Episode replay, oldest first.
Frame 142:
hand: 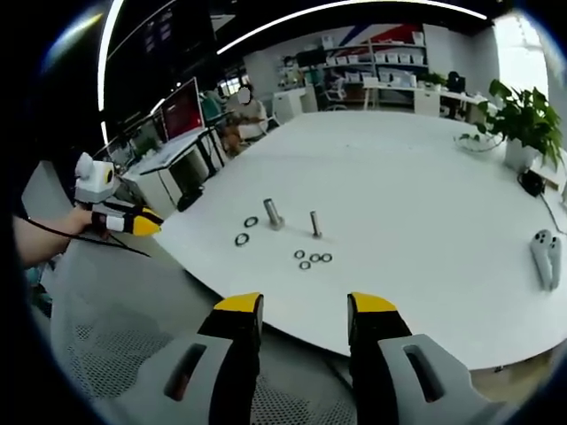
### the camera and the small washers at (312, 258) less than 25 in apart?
yes

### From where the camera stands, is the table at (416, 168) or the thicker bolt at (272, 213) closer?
the thicker bolt

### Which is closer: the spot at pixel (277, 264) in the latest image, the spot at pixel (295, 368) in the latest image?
the spot at pixel (295, 368) in the latest image

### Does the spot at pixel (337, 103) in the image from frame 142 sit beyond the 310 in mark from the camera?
no

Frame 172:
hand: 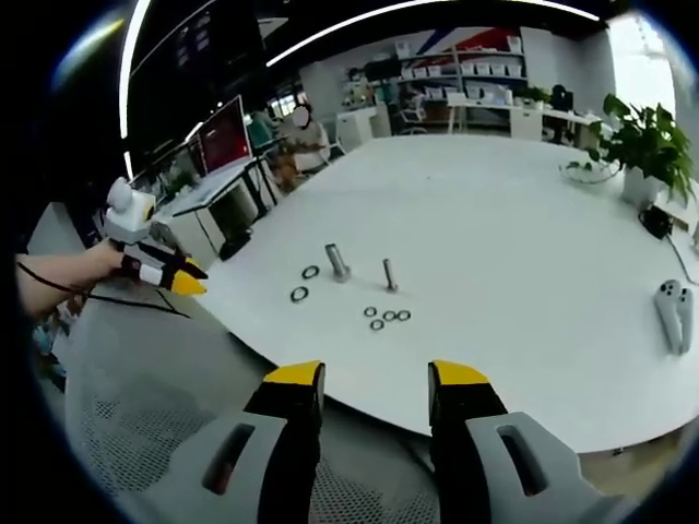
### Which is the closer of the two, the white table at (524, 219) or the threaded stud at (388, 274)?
the threaded stud

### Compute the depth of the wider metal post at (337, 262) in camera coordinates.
15 in

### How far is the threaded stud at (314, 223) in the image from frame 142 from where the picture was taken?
13 in

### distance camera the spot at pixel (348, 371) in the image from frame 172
10 in

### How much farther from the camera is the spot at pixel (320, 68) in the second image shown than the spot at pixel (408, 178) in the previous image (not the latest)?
125 in

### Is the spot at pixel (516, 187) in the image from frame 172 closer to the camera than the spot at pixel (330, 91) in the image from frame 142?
yes

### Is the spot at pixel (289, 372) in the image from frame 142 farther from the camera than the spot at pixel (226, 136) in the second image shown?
no

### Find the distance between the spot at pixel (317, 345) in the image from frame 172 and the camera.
12 in

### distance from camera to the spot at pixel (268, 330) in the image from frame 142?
9 in

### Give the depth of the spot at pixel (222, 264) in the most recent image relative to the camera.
22 in

